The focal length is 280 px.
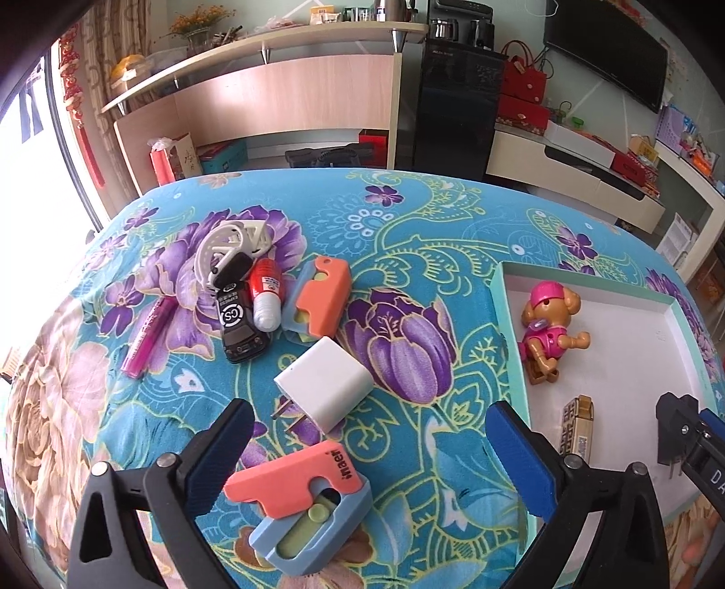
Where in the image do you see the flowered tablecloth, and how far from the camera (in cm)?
(408, 236), 25.1 cm

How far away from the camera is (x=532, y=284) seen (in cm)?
20.8

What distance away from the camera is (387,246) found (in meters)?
0.244

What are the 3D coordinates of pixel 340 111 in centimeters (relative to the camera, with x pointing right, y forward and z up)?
(-12.5, 103.3, 97.2)

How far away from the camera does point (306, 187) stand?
0.307 m

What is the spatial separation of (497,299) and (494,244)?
0.083 metres

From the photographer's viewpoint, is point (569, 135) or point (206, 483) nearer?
point (206, 483)

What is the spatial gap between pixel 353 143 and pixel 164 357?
131.7 cm

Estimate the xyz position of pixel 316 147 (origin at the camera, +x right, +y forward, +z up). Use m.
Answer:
(-0.288, 1.328, 0.968)

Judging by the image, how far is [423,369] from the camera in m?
0.179

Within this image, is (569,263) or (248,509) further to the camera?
(569,263)

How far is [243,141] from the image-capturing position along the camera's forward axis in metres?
1.278

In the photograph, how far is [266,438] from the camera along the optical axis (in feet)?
0.477

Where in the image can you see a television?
(607,68)

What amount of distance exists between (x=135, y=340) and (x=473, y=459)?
27.9 centimetres

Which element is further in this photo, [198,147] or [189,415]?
[198,147]

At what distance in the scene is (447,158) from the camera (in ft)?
3.354

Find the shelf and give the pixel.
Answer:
[254,43]

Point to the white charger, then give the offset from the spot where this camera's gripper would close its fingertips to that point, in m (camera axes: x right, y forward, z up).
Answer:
[324, 385], offset (-0.023, 0.015, -0.001)

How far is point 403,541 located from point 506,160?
1353mm

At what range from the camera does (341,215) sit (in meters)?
0.269
